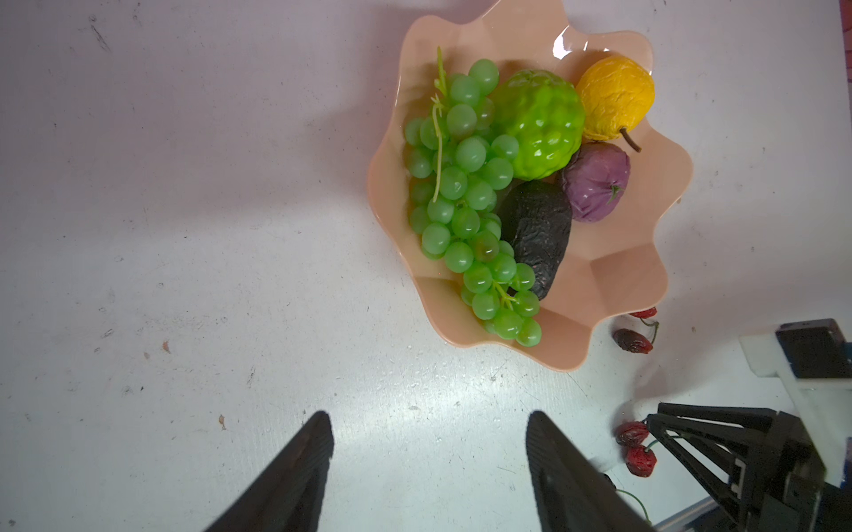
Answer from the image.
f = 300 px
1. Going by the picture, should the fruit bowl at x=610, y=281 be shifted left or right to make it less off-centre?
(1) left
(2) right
1
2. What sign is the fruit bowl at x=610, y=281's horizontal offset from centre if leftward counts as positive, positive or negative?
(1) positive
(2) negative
2
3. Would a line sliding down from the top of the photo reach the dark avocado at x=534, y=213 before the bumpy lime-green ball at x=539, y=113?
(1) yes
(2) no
2
